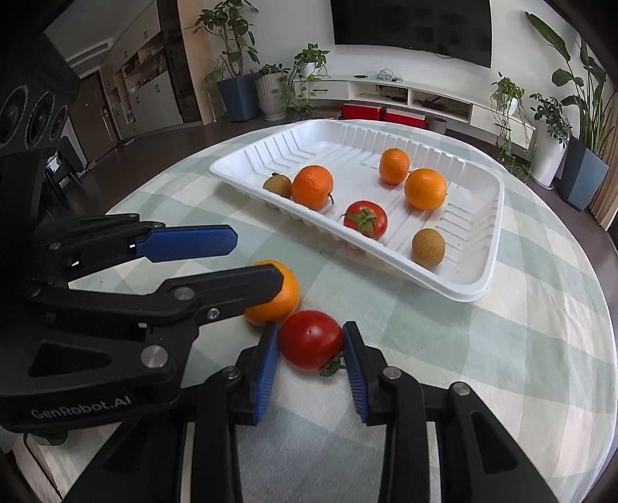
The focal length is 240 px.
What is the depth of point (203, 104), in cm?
219.6
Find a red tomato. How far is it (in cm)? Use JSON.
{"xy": [311, 341], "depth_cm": 10.4}
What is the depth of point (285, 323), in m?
0.116
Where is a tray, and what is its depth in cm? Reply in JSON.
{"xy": [490, 247], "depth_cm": 12.5}
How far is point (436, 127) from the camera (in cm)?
146.6
